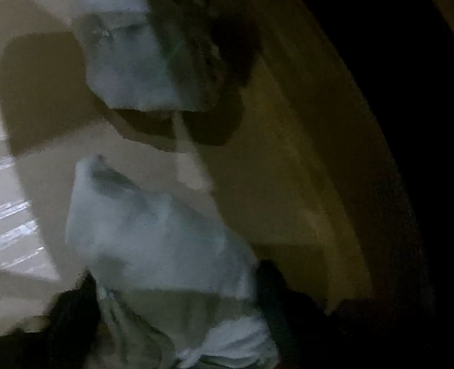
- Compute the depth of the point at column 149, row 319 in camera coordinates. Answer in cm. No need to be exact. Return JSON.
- {"value_cm": 8}
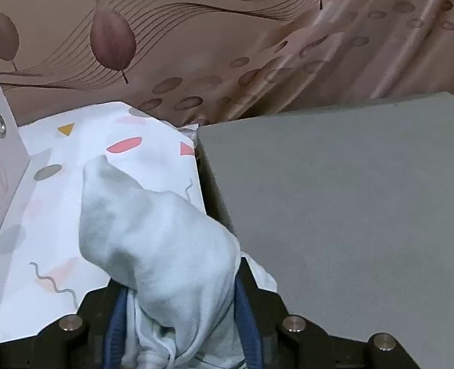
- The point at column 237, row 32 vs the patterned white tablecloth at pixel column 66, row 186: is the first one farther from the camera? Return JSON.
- {"value": true}
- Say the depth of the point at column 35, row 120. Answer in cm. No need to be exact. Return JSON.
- {"value_cm": 39}
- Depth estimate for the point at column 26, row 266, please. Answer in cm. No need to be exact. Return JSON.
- {"value_cm": 17}
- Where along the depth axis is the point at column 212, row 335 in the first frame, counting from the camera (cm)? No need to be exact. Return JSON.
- {"value_cm": 9}
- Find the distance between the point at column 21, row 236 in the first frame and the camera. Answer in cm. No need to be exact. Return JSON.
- {"value_cm": 10}
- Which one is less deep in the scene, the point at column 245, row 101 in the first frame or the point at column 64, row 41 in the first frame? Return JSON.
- {"value": "point at column 64, row 41 in the first frame"}
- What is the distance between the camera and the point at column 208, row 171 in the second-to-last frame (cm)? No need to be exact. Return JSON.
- {"value_cm": 15}
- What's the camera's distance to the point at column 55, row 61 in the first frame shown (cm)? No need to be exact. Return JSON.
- {"value_cm": 12}
